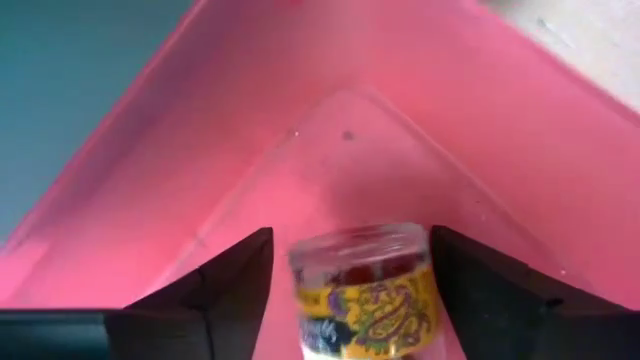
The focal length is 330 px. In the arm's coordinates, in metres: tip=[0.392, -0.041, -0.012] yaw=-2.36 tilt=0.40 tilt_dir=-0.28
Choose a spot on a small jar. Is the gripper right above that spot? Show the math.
Small jar: pixel (365, 290)
Spot straight below the gripper: (352, 239)
Gap right in the picture ≈ 0.006 m
Gap up in the picture ≈ -0.008 m
Picture right, in the arm's axes = (cos(yaw), sin(yaw)) = (cos(-2.36), sin(-2.36)) = (-0.710, -0.704)
Picture up, in the arm's axes = (-sin(yaw), cos(yaw)) = (0.704, -0.710)
Move = gap right × picture right + gap up × picture up = 0.006 × (-0.710, -0.704) + (-0.008) × (0.704, -0.710) = (-0.010, 0.001) m
New position = tip + move = (0.392, -0.041) + (-0.010, 0.001) = (0.382, -0.040) m
Length of the move = √((-0.010)² + 0.001²) = 0.010 m
Lined up (within 0.02 m)? 0.010 < 0.02, so yes
